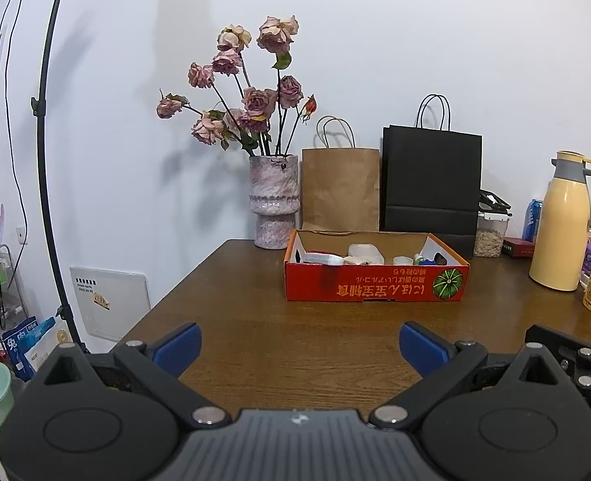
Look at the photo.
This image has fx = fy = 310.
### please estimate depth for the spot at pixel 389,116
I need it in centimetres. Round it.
around 80 cm

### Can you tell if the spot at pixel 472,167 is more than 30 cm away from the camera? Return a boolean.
true

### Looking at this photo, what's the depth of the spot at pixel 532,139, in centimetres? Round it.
around 74 cm

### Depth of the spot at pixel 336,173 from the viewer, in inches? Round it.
around 32 in

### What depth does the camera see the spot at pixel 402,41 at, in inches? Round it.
around 29 in

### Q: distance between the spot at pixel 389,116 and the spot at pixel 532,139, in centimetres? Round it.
around 49 cm

